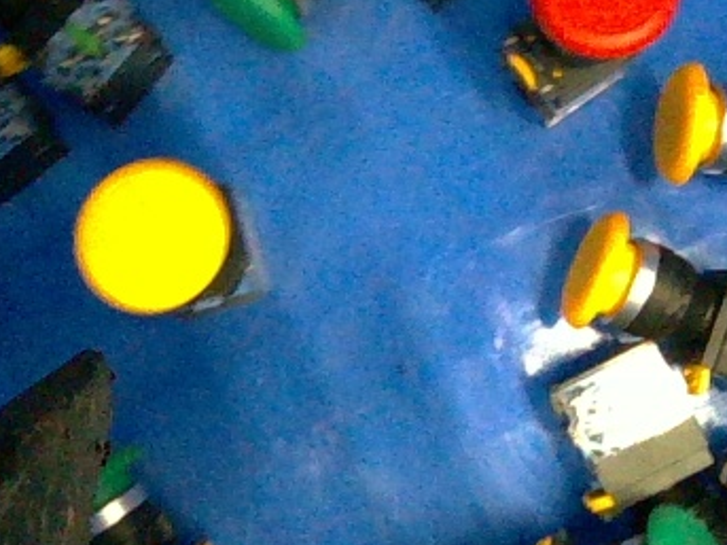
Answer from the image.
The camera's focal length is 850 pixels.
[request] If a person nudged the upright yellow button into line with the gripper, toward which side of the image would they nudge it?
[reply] Right.
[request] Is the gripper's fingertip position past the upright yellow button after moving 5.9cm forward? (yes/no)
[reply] No.
